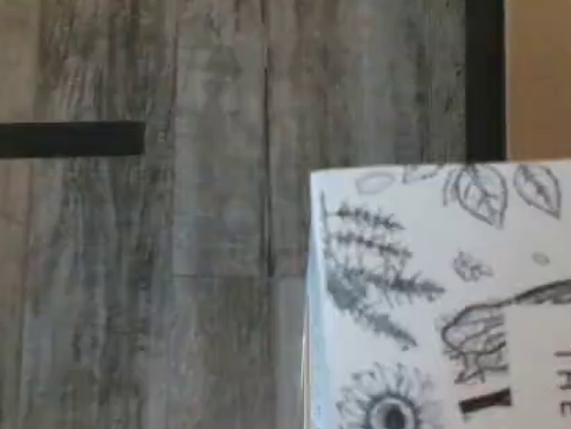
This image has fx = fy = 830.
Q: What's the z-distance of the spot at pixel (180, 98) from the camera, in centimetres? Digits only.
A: 43.4
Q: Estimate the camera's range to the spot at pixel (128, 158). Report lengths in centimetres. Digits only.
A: 42.8
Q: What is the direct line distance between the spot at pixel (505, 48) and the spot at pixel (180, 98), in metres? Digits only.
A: 0.166
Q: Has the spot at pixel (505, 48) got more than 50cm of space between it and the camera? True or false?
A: False.
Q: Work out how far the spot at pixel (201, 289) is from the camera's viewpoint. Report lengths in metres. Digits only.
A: 0.418
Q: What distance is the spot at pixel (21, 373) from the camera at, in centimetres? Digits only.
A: 40.9
